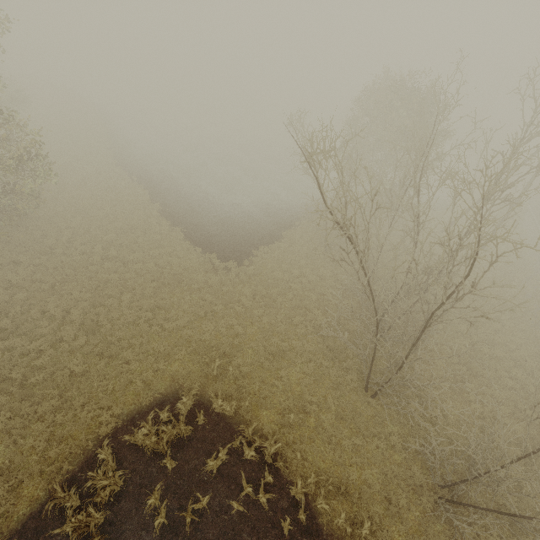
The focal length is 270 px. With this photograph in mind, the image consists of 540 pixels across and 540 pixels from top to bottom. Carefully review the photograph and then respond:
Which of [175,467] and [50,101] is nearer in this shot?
[175,467]

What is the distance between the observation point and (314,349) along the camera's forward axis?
1516 cm

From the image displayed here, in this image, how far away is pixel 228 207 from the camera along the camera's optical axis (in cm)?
2536

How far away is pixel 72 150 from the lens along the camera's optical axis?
29.0 metres

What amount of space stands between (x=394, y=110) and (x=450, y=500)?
857 inches

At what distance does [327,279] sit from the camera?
1934 centimetres

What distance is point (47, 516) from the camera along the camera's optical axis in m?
9.26

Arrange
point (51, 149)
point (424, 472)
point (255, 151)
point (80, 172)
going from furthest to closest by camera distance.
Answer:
point (255, 151), point (51, 149), point (80, 172), point (424, 472)

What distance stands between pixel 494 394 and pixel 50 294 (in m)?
25.2

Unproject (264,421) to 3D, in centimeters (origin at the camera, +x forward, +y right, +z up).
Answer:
(1228, -25, -689)

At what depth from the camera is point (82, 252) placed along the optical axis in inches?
730

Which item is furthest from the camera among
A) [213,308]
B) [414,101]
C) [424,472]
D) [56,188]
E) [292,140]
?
[292,140]

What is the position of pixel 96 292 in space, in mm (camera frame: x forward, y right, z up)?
(15898, -10210, -1317)

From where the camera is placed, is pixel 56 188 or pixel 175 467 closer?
pixel 175 467

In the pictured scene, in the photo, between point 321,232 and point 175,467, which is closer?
point 175,467

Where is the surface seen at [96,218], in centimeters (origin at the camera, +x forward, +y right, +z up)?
(2111, -1356, 406)

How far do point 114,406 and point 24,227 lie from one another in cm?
1627

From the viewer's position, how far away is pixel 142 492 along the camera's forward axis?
10031 mm
